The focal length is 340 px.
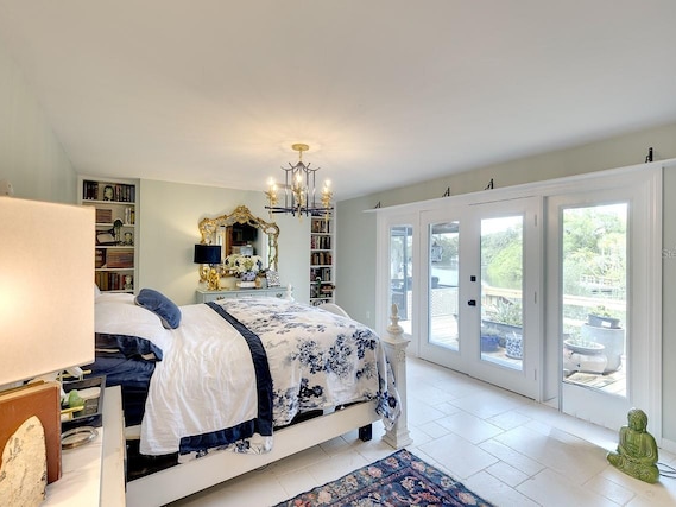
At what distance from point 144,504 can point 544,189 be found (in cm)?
382

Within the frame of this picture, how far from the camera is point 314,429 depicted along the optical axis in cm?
228

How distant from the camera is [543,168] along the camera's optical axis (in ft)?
10.6

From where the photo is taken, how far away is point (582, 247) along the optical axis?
3.00m

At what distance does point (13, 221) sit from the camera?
671 millimetres

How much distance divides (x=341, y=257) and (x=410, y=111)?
4.07 meters

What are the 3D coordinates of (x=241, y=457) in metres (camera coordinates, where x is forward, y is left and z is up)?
(2.00, 0.57, -1.21)

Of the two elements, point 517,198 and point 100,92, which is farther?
point 517,198

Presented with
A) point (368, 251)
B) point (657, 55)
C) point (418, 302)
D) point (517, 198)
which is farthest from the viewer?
point (368, 251)

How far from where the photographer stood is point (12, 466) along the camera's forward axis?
2.44 feet

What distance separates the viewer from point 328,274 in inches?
248

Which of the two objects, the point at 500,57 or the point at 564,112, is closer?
the point at 500,57

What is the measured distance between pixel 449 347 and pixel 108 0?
4.27 metres

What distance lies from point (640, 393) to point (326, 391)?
8.12 feet

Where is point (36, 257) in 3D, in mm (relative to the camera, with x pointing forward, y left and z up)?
(707, 633, -8)

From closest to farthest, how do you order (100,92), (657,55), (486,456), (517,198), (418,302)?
(657,55) < (100,92) < (486,456) < (517,198) < (418,302)

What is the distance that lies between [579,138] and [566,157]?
0.33 m

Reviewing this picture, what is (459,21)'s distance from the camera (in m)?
1.38

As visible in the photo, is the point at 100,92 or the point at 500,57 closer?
the point at 500,57

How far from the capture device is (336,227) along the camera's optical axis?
6.26 metres

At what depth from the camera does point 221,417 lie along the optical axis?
190 centimetres

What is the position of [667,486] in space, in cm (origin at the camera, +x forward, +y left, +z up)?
(211, -206, -146)

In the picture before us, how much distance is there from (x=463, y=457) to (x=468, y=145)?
2.47 metres
